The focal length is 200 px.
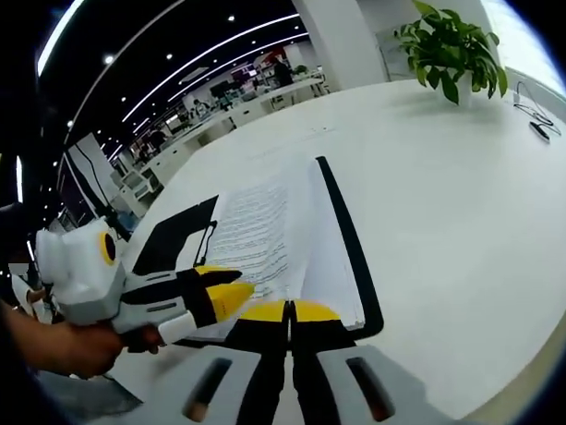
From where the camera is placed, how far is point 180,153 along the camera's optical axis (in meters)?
2.323

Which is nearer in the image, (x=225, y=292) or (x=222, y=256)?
(x=225, y=292)

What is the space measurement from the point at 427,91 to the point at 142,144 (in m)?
6.180

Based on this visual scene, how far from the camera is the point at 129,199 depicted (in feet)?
8.698

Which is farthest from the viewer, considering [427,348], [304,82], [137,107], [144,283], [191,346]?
[137,107]

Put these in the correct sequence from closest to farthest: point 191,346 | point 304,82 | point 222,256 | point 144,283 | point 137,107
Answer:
point 144,283 → point 191,346 → point 222,256 → point 304,82 → point 137,107

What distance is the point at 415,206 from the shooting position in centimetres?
19.6

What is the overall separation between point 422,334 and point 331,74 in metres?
2.976

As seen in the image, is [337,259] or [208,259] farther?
[208,259]

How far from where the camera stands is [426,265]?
0.142 metres

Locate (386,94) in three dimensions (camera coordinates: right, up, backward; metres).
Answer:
(0.414, 0.480, -0.602)

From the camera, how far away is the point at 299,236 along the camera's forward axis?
0.223 m

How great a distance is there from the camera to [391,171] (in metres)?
0.257

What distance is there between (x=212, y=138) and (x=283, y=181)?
11.056 ft

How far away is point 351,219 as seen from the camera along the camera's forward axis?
222mm

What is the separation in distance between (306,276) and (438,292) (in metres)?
0.128

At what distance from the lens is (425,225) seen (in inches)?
6.74

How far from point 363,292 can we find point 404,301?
4.0 cm

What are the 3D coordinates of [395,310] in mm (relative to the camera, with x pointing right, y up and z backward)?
(94, -82, -128)

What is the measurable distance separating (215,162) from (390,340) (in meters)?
0.704

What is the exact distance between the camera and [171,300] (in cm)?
12.8

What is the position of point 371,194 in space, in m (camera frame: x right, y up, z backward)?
(0.118, 0.024, -0.240)

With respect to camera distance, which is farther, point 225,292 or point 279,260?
point 279,260
